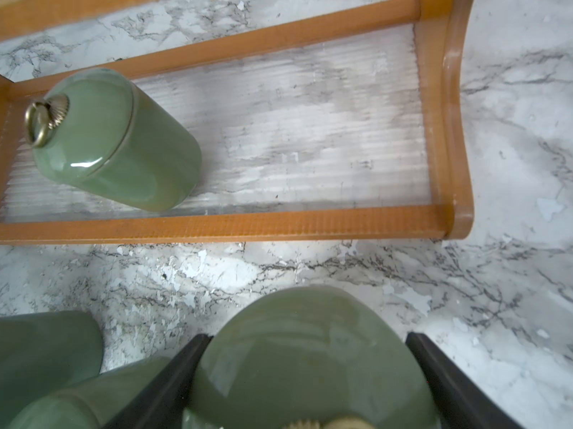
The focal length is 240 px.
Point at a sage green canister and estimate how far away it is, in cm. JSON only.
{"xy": [111, 146], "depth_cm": 13.8}
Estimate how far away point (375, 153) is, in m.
0.196
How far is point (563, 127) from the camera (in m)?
0.172
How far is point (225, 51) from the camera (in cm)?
23.6
